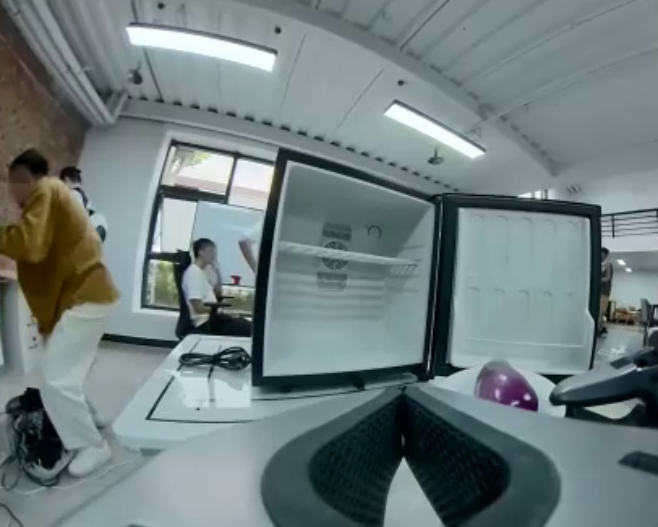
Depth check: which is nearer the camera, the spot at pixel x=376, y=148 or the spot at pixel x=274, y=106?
the spot at pixel x=274, y=106
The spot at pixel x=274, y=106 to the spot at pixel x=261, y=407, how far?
about 11.9 feet
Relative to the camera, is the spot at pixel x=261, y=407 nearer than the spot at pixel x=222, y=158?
yes
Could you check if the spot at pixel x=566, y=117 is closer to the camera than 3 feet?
no
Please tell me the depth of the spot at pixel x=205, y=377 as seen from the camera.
about 1.9 feet
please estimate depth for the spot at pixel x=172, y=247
about 11.3 feet
